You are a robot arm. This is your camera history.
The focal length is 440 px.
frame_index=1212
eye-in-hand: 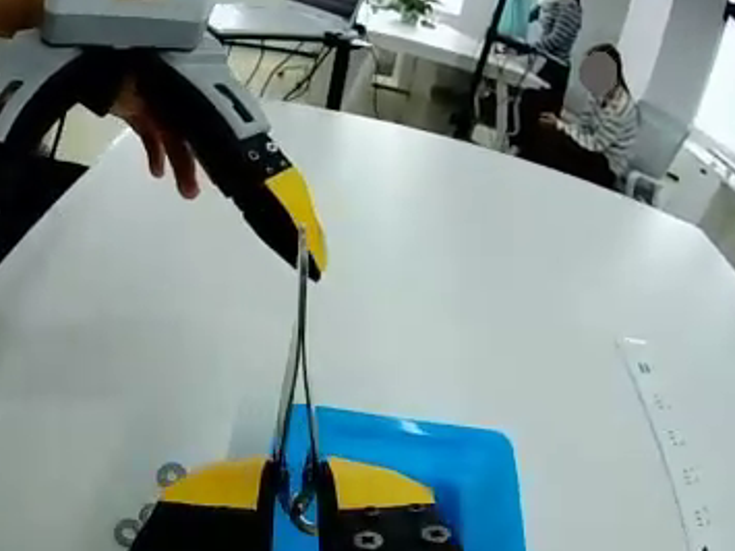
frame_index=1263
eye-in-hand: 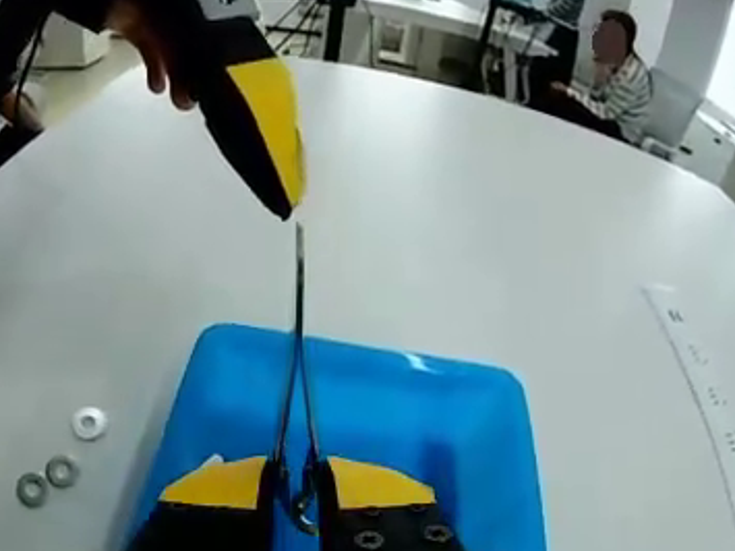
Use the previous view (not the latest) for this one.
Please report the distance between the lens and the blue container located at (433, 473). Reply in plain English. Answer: By my estimate, the blue container located at (433, 473) is 23.2 centimetres from the camera.
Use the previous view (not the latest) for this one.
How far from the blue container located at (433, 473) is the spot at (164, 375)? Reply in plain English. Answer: distance from the spot at (164, 375) to the blue container located at (433, 473) is roughly 17.2 centimetres
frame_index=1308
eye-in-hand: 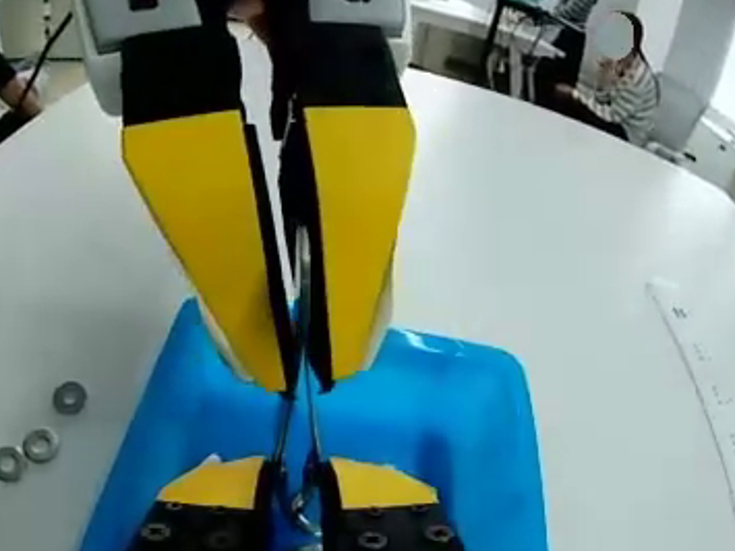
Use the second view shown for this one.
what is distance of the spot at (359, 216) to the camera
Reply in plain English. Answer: In camera coordinates, the spot at (359, 216) has a depth of 31.6 centimetres.
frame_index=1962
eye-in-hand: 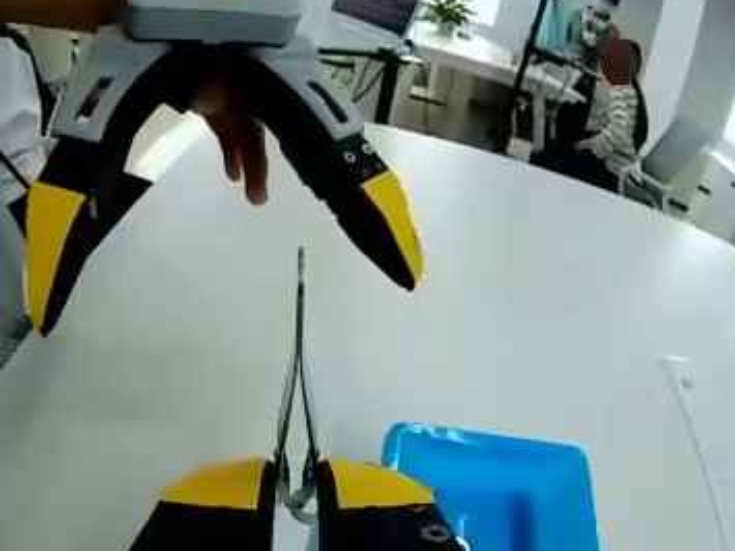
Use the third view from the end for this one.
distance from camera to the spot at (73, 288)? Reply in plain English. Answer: Looking through the camera, the spot at (73, 288) is about 20.5 centimetres away.
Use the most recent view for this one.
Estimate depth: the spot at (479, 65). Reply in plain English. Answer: Seen from the camera, the spot at (479, 65) lies at a depth of 194.2 centimetres.
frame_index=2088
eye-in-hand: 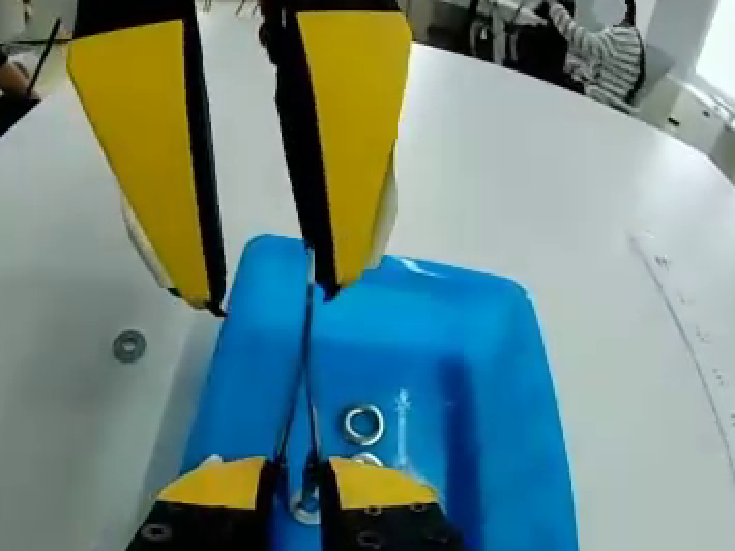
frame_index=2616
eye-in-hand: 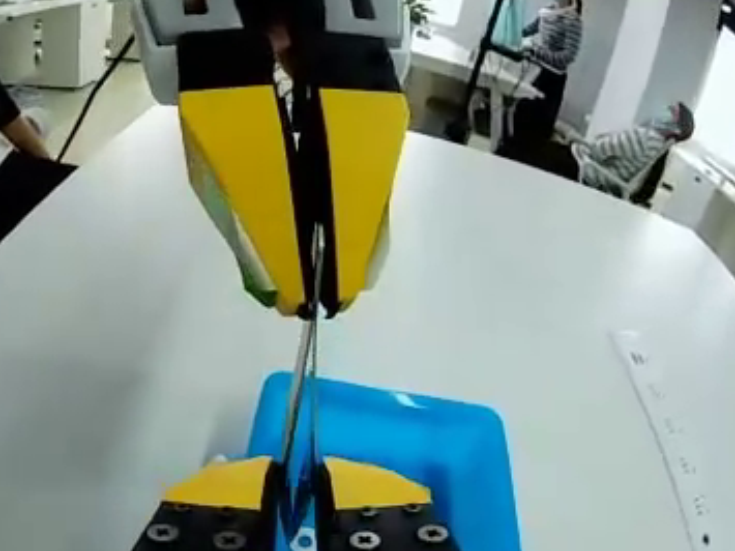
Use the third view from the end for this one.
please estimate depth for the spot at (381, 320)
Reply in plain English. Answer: From the lens, the spot at (381, 320) is about 34.7 centimetres away.
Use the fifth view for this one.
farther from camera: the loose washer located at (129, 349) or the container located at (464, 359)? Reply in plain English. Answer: Between the container located at (464, 359) and the loose washer located at (129, 349), the one that lies farther from the camera is the container.
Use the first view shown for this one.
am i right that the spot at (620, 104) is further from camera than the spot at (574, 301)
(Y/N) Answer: Y
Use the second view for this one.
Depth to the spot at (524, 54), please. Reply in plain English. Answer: The camera sees the spot at (524, 54) at a depth of 190.8 centimetres.
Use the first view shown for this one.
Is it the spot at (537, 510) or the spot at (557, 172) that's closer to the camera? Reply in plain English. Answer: Between the spot at (537, 510) and the spot at (557, 172), the one that comes first in depth is the spot at (537, 510).
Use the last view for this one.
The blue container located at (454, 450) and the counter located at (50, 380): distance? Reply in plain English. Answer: A string stretched from the blue container located at (454, 450) to the counter located at (50, 380) would measure 23.6 centimetres.
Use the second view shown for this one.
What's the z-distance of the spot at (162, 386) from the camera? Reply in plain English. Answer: The spot at (162, 386) has a depth from the camera of 18.0 centimetres.
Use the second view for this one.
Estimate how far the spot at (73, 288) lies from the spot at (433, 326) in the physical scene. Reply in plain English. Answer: The Euclidean distance from the spot at (433, 326) to the spot at (73, 288) measures 20.7 centimetres.
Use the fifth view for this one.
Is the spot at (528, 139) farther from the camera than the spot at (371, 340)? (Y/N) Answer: Y
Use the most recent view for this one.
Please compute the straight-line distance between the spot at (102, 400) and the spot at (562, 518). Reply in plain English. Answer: Going straight from the spot at (102, 400) to the spot at (562, 518) covers 28.7 centimetres.
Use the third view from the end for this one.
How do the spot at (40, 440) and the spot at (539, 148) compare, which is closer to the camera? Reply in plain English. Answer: Between the spot at (539, 148) and the spot at (40, 440), the nearer to the camera turns out to be the spot at (40, 440).
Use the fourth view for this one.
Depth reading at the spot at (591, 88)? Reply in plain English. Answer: From the lens, the spot at (591, 88) is about 189.3 centimetres away.
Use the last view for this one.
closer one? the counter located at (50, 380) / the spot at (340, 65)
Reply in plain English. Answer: Looking at the counter located at (50, 380) and the spot at (340, 65), the camera sits closer to the spot at (340, 65).
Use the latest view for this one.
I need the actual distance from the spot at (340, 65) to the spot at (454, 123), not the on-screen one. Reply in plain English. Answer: Between the spot at (340, 65) and the spot at (454, 123), the distance is 254.3 centimetres.
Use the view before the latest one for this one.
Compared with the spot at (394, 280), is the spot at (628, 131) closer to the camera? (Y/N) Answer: N
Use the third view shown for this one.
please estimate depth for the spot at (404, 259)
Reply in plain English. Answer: The spot at (404, 259) has a depth from the camera of 27.0 centimetres.
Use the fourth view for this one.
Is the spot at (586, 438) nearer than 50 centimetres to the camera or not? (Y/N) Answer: Y
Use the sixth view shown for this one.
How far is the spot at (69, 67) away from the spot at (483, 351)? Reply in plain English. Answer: The distance separating the spot at (69, 67) and the spot at (483, 351) is roughly 354.0 centimetres.
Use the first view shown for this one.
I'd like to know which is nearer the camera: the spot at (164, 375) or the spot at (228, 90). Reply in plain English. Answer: Of the spot at (228, 90) and the spot at (164, 375), the one nearer the lens is the spot at (228, 90).
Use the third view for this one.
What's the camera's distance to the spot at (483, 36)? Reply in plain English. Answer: The spot at (483, 36) sits 181.2 centimetres from the camera.
